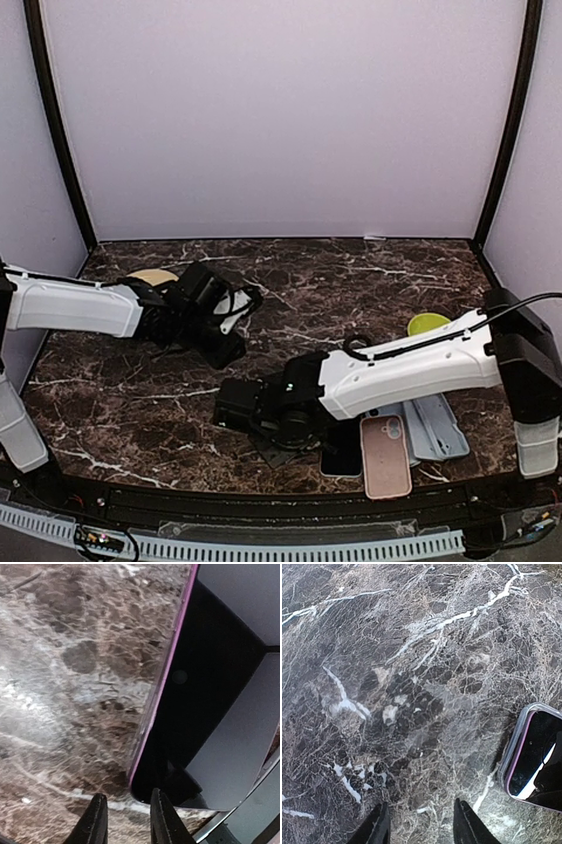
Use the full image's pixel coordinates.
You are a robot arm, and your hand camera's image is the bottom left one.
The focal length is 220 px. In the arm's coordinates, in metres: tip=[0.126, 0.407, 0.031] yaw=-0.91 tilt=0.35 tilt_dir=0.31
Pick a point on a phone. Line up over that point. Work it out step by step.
Phone: pixel (217, 684)
Where the gripper would land: (128, 796)
Gap right in the image ≈ 0.040 m
Gap up in the image ≈ 0.055 m
Image right, in the arm's axes = (cos(yaw), sin(yaw)) = (cos(-0.91), sin(-0.91)) = (0.614, -0.790)
Image up, in the arm's axes = (-sin(yaw), cos(yaw)) = (0.790, 0.614)
Move = gap right × image right + gap up × image up = 0.040 × (0.614, -0.790) + 0.055 × (0.790, 0.614) = (0.068, 0.002) m
Target = tip + move = (0.126, 0.407) + (0.068, 0.002) = (0.194, 0.409) m
Length of the move = √(0.068² + 0.002²) = 0.068 m
Lined up before the move (within 0.02 m)? 0.068 ≥ 0.02, so no
